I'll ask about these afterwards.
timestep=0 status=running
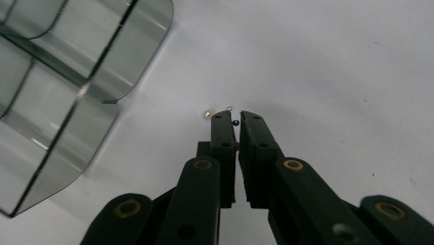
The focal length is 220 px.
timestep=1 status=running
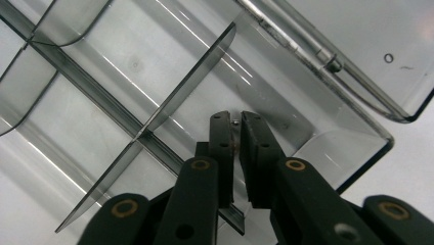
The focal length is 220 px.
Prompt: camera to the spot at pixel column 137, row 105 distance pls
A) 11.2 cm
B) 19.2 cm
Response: A

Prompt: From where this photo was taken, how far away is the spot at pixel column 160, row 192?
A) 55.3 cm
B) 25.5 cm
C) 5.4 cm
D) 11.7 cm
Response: D

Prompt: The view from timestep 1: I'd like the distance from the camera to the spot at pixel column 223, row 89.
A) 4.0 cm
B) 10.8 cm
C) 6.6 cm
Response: B

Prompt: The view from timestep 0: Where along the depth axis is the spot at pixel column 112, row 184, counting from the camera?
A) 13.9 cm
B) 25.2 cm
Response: A

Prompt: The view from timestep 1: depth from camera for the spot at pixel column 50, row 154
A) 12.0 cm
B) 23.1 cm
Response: A

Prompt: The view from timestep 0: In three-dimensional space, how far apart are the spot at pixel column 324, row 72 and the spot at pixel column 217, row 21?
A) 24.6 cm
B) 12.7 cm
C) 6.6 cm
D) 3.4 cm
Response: C

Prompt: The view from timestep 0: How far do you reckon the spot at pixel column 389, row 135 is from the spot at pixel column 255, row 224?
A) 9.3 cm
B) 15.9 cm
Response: A

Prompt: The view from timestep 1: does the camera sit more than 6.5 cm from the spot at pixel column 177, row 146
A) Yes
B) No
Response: A

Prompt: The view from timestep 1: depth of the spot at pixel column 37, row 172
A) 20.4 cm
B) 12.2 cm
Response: B

